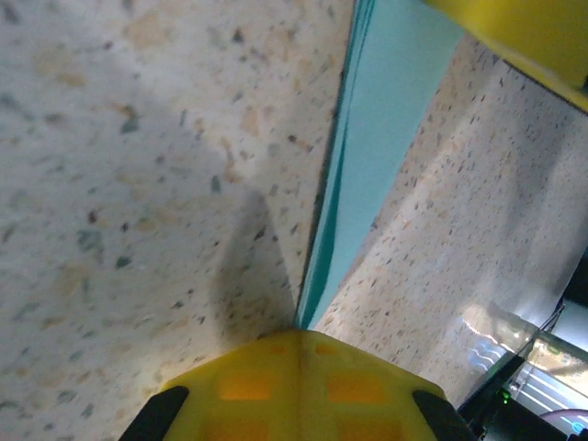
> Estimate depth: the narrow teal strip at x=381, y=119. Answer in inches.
The narrow teal strip at x=381, y=119 sits about 3.3 in away.
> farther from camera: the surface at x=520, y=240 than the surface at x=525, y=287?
no
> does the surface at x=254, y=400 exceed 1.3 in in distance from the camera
yes
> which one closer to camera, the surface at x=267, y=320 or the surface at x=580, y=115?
It's the surface at x=267, y=320.
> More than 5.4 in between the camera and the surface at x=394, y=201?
no
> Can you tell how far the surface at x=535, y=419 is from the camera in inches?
It's about 12.8 in away.
